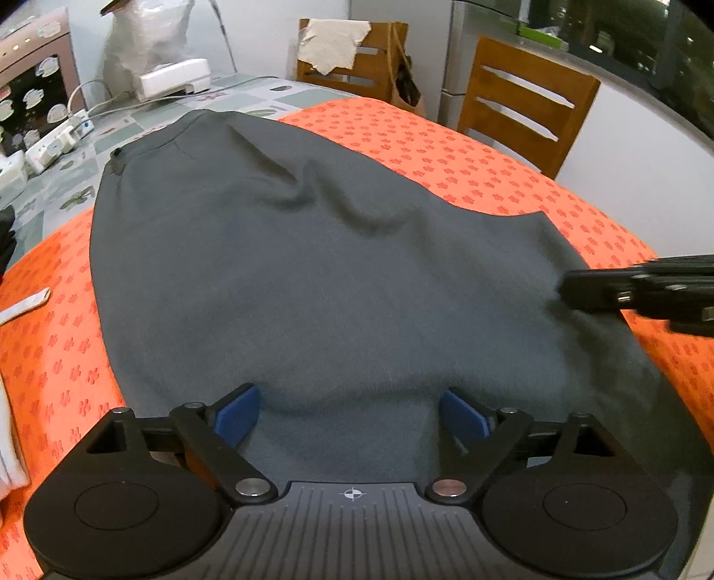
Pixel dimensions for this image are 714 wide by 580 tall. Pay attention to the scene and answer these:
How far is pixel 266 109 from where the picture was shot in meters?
0.43

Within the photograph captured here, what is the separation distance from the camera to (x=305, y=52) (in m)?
0.90

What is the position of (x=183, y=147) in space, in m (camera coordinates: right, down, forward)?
(-0.158, -0.152, 0.259)

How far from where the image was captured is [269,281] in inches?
7.07

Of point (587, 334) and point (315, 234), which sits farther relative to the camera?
point (315, 234)

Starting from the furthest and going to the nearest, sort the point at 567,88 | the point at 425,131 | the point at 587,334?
the point at 567,88, the point at 425,131, the point at 587,334

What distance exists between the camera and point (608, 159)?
105.5cm

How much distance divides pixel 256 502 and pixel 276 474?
81 mm

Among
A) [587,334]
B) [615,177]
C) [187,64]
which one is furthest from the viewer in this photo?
[615,177]

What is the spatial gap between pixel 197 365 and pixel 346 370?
72 millimetres

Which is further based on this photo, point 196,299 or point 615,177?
point 615,177

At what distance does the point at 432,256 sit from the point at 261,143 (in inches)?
6.92

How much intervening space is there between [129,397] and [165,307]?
0.06 m

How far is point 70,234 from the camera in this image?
0.25 meters

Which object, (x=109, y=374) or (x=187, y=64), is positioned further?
(x=187, y=64)

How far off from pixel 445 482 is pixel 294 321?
117 mm

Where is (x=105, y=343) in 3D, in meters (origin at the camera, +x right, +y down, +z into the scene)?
(-0.134, 0.018, 0.145)

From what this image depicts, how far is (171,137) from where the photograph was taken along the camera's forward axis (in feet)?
0.88

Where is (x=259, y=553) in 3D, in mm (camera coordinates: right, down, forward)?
(-14, 38, 41)

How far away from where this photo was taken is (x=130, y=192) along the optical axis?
21.9 cm

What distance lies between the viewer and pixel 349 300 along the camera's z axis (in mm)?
175

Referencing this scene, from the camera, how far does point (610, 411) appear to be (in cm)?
13.3

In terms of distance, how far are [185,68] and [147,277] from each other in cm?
59.6
